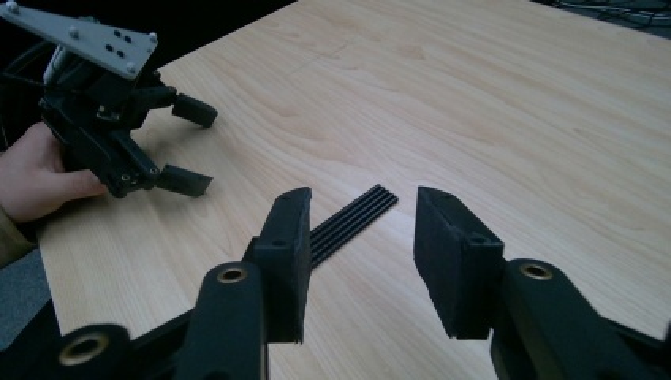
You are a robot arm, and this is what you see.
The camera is 23 centimeters above the work surface.
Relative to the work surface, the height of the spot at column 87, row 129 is 8 centimeters.
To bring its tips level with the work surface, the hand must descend 14 centimeters.
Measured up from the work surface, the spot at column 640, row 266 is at 0 centimeters.
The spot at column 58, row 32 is 14 centimeters above the work surface.
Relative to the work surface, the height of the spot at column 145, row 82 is 6 centimeters.
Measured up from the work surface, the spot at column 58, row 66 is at 12 centimeters.
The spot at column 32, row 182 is 5 centimeters above the work surface.
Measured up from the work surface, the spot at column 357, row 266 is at 0 centimeters.
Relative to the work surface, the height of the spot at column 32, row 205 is 4 centimeters.
